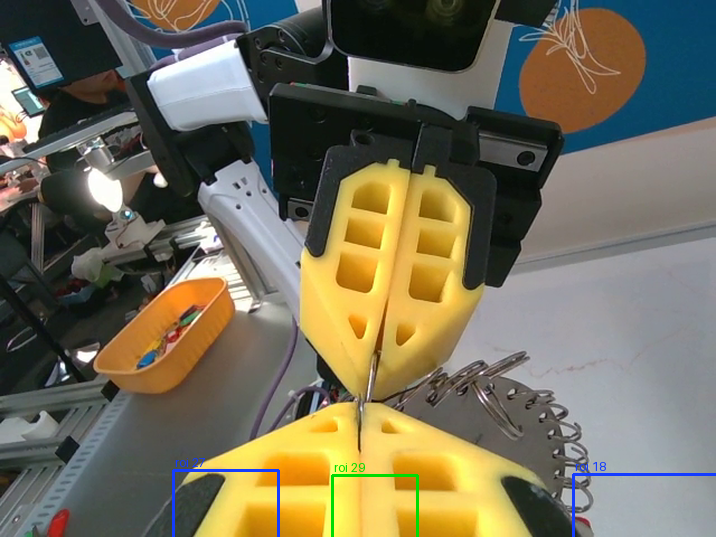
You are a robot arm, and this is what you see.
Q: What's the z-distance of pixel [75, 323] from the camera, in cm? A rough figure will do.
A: 301 centimetres.
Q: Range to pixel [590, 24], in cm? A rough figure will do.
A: 57 centimetres.
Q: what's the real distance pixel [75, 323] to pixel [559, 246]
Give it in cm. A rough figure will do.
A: 324 centimetres.
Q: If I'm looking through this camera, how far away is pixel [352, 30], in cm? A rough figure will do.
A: 13 centimetres.
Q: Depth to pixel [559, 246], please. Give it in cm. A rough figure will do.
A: 75 centimetres.
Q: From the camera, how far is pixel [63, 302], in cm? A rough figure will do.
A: 317 centimetres.
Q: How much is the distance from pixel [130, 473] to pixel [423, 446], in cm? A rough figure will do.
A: 64 centimetres.
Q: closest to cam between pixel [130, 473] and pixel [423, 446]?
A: Pixel [423, 446].
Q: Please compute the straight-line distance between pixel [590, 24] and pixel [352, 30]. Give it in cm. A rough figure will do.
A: 58 centimetres.
